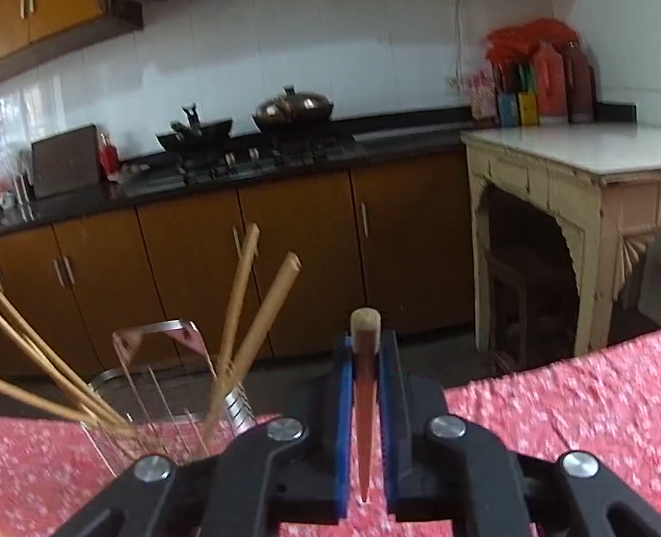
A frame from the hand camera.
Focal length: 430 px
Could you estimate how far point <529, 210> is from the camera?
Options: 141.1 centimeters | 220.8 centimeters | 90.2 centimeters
141.1 centimeters
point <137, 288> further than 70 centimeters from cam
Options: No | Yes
Yes
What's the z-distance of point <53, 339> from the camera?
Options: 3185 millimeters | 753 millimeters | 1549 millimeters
1549 millimeters
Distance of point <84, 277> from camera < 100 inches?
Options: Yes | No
Yes
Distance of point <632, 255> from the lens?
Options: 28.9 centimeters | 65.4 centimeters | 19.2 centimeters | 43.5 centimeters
65.4 centimeters
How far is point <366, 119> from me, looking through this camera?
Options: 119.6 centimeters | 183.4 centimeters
183.4 centimeters
